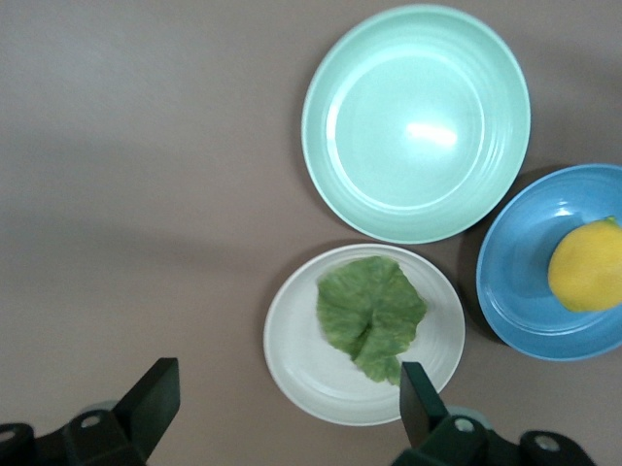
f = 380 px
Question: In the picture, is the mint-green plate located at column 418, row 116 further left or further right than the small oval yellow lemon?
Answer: left

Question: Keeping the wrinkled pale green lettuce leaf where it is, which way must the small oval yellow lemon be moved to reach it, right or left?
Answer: left

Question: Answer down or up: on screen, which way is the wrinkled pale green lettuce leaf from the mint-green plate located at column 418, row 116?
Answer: down

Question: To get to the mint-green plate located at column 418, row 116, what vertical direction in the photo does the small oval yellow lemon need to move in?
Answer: up

